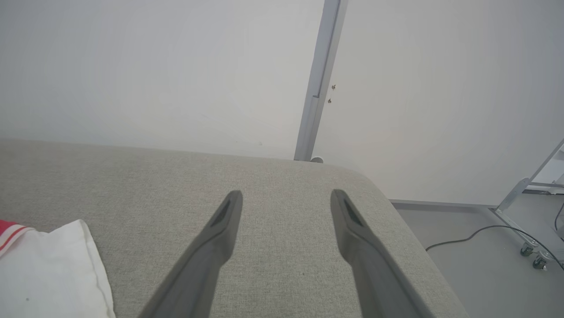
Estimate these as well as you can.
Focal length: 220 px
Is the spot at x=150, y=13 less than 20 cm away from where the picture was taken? no
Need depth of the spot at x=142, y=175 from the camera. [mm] It's 324 mm away.
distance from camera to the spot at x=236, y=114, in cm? Close to 55.9 cm.
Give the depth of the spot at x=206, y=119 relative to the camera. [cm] Depth: 55.7 cm.
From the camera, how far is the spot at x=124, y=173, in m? 0.319 m or so.
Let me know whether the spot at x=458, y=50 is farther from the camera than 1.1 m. no
